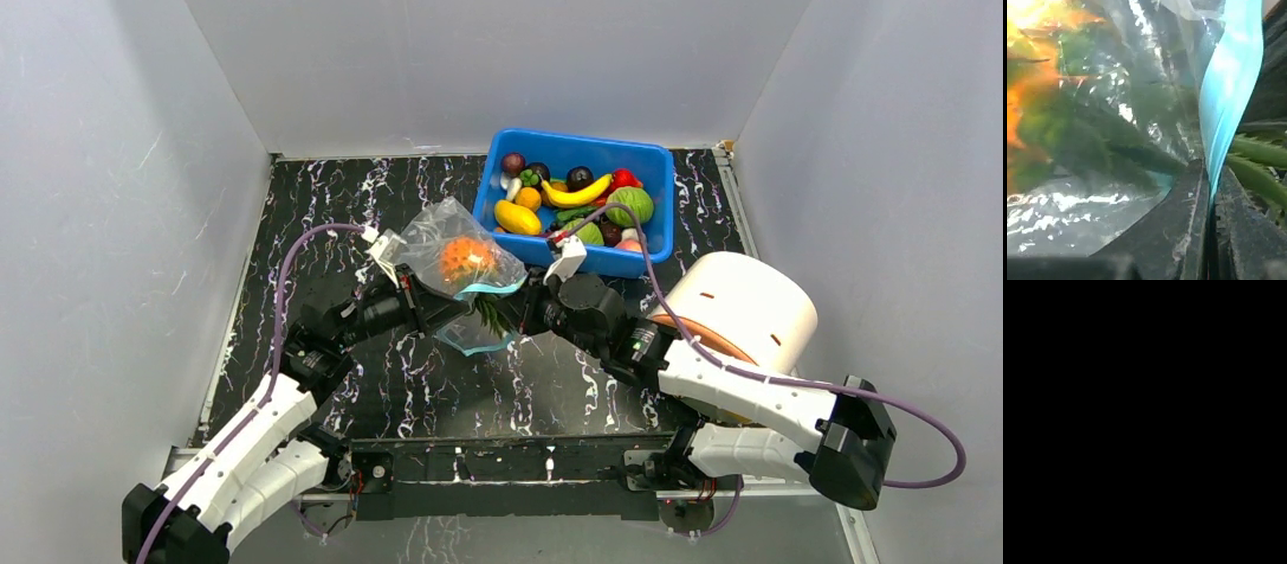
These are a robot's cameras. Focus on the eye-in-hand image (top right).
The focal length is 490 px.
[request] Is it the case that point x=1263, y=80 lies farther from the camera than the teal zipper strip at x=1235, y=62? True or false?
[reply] True
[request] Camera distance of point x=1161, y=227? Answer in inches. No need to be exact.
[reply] 4 in
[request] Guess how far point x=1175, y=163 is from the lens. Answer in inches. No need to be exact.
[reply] 7 in
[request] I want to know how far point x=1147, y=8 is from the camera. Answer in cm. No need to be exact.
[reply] 18 cm
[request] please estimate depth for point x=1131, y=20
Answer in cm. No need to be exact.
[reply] 18 cm
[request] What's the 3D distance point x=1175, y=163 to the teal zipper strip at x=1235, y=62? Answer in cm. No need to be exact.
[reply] 5 cm
